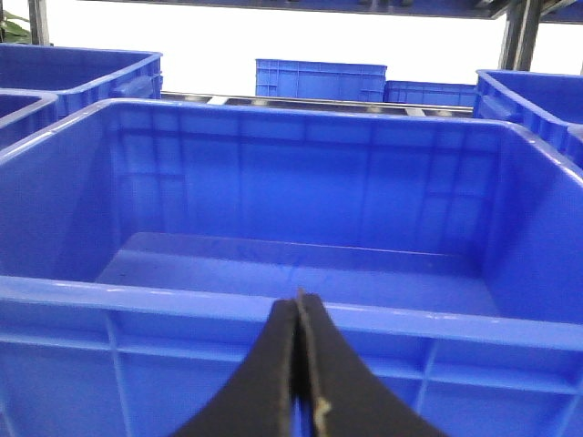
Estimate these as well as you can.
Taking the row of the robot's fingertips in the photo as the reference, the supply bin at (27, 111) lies above it.
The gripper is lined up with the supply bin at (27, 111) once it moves 10 in left and 0 in up.
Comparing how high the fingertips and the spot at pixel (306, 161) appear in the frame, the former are lower.
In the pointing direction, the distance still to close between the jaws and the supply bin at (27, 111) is 13 in.
